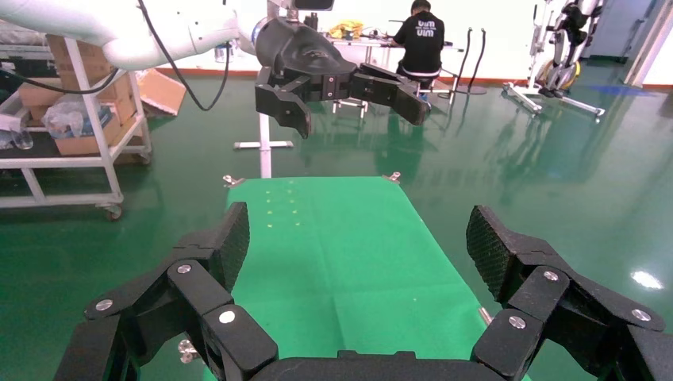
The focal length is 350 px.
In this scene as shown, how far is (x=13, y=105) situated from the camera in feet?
6.010

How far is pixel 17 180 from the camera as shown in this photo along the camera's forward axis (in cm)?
214.0

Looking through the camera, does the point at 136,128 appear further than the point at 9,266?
Yes

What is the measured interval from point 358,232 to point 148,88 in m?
3.264

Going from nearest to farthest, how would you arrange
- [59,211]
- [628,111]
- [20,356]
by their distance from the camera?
[20,356]
[59,211]
[628,111]

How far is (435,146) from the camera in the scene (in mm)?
3289

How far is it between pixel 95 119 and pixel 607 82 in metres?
6.625

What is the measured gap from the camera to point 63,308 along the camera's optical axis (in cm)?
145.3

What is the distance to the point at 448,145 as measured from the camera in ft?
10.891

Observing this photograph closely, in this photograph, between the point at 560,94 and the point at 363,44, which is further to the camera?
the point at 560,94

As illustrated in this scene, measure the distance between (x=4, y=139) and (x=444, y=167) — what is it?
287.3cm

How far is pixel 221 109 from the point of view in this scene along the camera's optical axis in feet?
12.013

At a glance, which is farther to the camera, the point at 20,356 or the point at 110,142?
the point at 110,142

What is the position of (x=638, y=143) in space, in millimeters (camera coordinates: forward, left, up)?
(3503, -3063, 523)

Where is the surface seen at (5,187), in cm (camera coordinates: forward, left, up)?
(206.5, 200.8, 4.0)

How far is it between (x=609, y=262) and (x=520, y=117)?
245.3 cm

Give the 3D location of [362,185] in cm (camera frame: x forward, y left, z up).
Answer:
(123.8, -8.4, 3.2)

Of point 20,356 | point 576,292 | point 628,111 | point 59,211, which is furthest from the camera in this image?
point 628,111

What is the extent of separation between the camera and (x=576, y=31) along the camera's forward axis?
13.598ft

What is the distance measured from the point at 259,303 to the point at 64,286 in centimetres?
132.1

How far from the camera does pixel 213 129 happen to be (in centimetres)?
318.6

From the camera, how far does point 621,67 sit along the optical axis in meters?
5.651

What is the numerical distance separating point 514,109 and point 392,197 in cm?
383.9
